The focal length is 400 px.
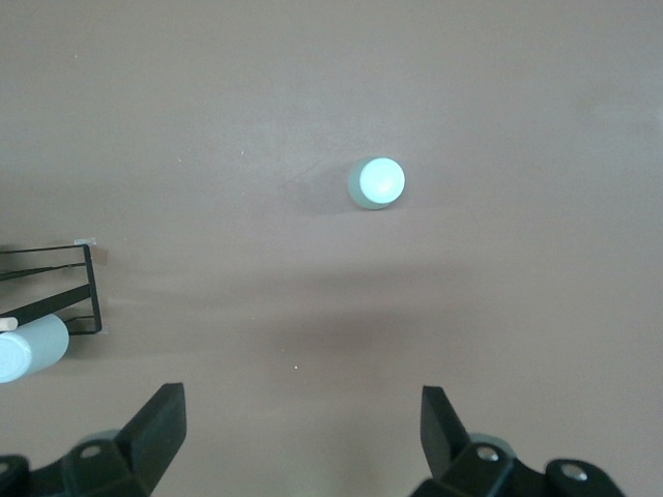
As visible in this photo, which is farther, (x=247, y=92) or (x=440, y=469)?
(x=247, y=92)

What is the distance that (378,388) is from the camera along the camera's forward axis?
610 mm

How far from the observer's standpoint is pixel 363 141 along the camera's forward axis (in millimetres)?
565

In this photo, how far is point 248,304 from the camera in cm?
58.7

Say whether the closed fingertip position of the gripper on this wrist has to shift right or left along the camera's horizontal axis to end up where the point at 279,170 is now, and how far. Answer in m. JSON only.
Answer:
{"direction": "left", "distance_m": 0.067}

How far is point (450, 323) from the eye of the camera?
0.602 meters

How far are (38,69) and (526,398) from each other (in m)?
0.849

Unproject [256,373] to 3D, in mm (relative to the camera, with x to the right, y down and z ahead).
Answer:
(-117, 185, 600)

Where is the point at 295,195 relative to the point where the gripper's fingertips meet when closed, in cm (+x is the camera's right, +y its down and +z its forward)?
(-4.4, -13.8, 40.7)

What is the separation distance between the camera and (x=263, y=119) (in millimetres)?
556

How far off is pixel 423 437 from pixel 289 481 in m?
0.568

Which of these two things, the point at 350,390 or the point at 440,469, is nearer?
the point at 440,469

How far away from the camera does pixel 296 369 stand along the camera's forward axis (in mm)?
602

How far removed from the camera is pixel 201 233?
57.2 centimetres

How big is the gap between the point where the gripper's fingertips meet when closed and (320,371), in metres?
0.456

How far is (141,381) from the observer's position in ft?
1.954

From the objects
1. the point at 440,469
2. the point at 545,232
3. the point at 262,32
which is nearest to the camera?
the point at 440,469

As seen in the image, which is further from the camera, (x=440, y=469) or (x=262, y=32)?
(x=262, y=32)

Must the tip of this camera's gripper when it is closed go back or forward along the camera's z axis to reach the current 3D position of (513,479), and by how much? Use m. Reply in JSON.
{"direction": "back", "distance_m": 0.065}

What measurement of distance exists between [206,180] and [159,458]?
48.1 cm

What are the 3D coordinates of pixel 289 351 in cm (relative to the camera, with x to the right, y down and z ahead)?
(-6.6, 15.1, 59.8)

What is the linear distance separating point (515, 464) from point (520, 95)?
57.8 cm

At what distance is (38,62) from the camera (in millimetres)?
536

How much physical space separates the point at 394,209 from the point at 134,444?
0.500 meters

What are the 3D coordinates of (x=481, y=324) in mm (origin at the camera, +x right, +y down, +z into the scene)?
(222, 112, 603)

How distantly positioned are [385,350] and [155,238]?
14.71 inches

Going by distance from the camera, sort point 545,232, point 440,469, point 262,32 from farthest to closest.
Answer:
point 545,232 → point 262,32 → point 440,469
